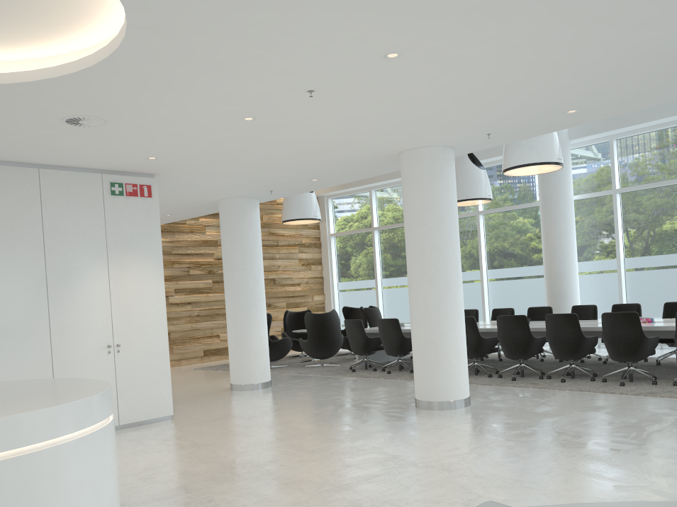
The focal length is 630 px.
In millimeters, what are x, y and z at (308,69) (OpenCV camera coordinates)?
(-219, -1351, 4736)

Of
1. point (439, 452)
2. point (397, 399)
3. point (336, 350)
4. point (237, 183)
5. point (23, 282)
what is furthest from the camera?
point (336, 350)

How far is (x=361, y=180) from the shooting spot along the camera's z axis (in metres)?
16.9

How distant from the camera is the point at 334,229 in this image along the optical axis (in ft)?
59.6

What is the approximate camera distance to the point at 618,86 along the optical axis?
5.65 meters

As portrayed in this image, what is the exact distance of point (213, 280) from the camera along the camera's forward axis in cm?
1559

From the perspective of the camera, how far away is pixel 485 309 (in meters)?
14.8

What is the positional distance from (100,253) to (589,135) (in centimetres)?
979

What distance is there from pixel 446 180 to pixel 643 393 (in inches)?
137

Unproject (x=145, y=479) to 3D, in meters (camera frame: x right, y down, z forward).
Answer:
(-1.60, 1.88, 5.09)

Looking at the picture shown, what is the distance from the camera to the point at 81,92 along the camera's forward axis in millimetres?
4907

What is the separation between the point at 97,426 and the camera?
3.26 metres

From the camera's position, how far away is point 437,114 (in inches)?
242

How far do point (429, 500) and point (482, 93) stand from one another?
11.3ft

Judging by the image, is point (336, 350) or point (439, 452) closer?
point (439, 452)

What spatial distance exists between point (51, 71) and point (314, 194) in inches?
371

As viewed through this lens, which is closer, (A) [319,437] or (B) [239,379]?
(A) [319,437]

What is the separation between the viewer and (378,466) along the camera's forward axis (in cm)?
505

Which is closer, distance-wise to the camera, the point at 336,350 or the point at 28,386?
the point at 28,386

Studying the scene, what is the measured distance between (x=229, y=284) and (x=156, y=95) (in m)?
5.31

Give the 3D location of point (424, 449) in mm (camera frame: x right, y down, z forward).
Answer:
(764, 1748, 5478)

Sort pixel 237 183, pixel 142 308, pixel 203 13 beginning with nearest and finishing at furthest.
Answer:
1. pixel 203 13
2. pixel 142 308
3. pixel 237 183

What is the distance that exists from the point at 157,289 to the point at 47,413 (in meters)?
5.07
